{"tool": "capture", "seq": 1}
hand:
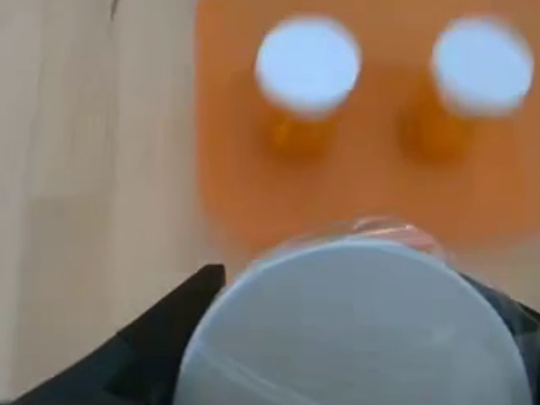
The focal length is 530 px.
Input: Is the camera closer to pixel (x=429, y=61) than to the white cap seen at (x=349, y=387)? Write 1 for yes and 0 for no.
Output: 0
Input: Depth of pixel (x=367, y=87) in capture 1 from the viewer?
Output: Approximately 11.9in.
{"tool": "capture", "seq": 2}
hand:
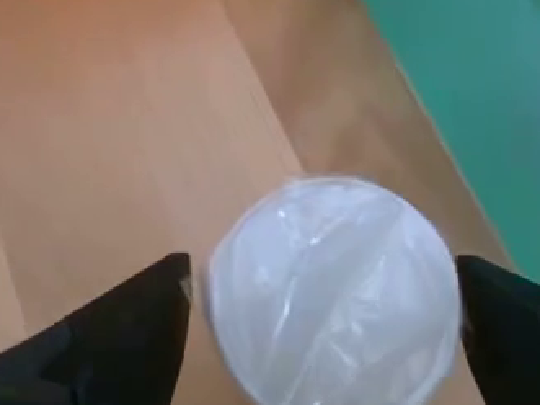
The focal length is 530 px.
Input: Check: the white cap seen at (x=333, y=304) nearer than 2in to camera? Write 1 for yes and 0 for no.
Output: 0
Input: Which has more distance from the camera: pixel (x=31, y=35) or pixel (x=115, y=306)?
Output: Pixel (x=31, y=35).
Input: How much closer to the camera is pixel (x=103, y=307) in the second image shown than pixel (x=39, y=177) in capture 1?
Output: 7.8in.
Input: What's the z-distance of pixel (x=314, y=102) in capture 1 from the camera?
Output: Approximately 8.7in.
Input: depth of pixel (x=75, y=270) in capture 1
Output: Approximately 10.2in.
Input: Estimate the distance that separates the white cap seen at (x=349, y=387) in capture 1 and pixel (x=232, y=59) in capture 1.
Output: Approximately 10.5in.
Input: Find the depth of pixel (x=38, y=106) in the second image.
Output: Approximately 6.8in.
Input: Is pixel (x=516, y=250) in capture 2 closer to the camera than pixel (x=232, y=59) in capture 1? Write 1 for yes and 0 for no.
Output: 1
